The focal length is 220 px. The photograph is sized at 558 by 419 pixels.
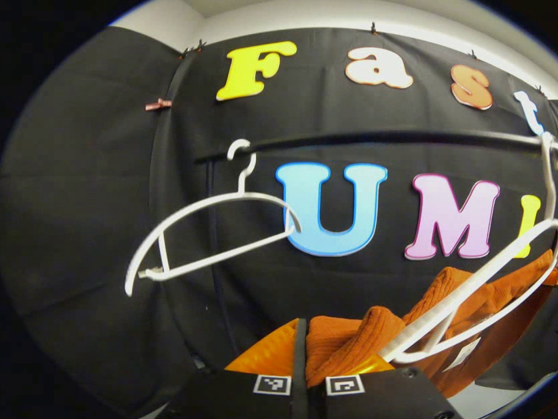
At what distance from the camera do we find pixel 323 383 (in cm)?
5.7

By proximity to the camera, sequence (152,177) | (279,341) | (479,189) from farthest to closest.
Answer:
(152,177) → (479,189) → (279,341)

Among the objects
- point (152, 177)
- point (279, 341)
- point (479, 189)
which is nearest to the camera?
point (279, 341)

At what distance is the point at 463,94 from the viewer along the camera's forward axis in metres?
0.456

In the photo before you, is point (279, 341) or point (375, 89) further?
point (375, 89)

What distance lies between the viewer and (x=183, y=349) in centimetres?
71.3

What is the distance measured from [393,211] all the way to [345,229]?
164 mm

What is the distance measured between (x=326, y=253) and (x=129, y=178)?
77.1 centimetres

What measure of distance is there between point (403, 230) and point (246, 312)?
68.1cm

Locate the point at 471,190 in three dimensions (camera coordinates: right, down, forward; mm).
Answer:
(635, -87, 498)

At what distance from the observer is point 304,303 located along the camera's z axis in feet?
2.228

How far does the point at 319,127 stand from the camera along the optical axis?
0.640 meters

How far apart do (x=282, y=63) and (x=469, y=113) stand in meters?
0.740

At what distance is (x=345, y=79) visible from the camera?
594mm

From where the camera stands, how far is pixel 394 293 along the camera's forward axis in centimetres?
58.4

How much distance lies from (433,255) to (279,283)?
54.0 cm

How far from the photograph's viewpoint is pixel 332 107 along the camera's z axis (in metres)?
0.621

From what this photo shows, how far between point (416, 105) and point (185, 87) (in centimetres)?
94.0

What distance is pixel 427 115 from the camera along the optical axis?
1.725ft

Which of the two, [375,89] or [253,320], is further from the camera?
[253,320]

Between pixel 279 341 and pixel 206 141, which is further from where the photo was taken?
pixel 206 141

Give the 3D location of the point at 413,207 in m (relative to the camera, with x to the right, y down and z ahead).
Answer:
(0.411, -0.013, 0.565)

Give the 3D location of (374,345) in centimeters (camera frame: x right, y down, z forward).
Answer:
(4.4, 7.5, 7.5)
